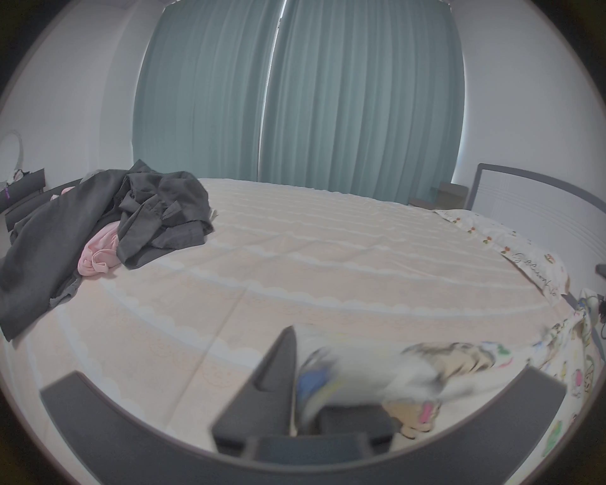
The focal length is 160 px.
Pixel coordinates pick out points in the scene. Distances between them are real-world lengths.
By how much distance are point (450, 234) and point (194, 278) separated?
746mm

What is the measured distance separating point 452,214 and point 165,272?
1075mm

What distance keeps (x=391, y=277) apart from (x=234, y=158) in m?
1.408

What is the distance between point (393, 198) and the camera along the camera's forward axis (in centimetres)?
124.0

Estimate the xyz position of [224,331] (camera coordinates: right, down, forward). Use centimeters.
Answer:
(-6.5, 7.6, 12.0)

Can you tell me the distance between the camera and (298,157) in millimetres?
1166

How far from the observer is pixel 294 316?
5.74 inches

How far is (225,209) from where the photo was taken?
1.374ft

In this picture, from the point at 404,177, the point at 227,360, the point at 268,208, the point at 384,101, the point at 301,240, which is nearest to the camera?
the point at 227,360

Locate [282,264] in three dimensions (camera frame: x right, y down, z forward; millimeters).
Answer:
(-26, 30, 222)

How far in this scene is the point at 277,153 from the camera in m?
1.168

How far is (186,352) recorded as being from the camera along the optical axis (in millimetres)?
95

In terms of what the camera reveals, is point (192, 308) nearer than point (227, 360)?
No

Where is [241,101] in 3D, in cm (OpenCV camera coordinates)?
(-47.8, -111.2, 99.7)

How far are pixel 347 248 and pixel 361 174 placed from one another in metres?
1.110

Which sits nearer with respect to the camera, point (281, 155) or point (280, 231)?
point (280, 231)

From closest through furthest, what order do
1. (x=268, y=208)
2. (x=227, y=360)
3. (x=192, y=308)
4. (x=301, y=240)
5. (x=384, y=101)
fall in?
(x=227, y=360), (x=192, y=308), (x=301, y=240), (x=268, y=208), (x=384, y=101)

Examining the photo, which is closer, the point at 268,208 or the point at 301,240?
the point at 301,240

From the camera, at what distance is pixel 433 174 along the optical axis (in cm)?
112.5

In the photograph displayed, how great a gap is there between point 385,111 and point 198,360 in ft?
5.042

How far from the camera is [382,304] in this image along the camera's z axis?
0.168m

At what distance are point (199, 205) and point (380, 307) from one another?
34.8 centimetres

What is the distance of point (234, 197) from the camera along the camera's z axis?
556 millimetres
